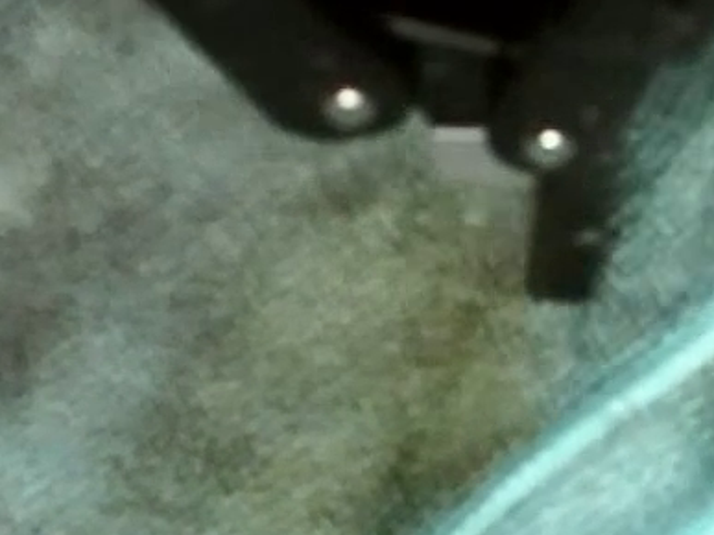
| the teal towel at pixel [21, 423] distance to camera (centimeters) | 18.0 |
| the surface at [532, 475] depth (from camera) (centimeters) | 15.6 |
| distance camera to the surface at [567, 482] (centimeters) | 15.5 |
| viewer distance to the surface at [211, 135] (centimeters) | 18.0 |
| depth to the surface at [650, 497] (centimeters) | 15.2 |
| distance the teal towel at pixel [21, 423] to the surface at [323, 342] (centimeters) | 4.3 |
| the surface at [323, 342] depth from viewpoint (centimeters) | 16.9 |
